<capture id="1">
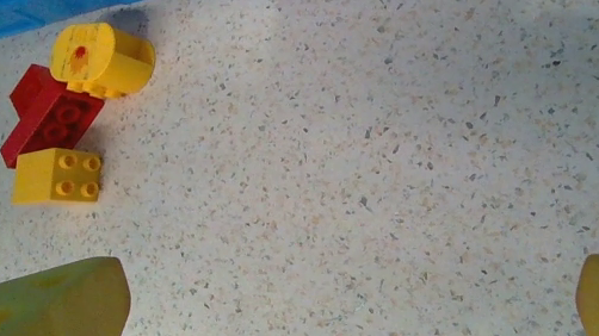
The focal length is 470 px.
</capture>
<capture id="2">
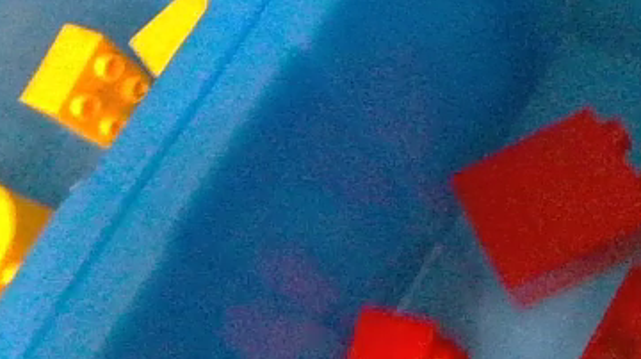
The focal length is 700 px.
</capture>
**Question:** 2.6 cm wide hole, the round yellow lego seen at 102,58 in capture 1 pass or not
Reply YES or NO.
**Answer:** NO

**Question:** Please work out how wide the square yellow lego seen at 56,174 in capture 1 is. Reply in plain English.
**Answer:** The square yellow lego seen at 56,174 in capture 1: about 3.3 cm.

